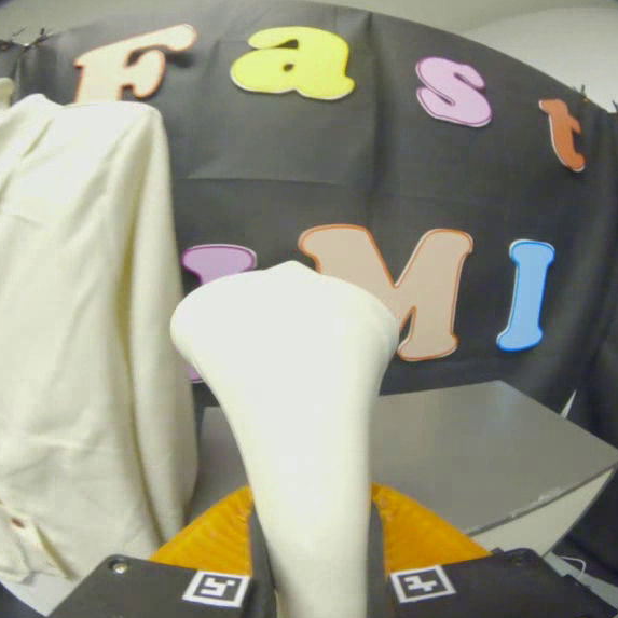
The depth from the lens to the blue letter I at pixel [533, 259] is 718 millimetres.
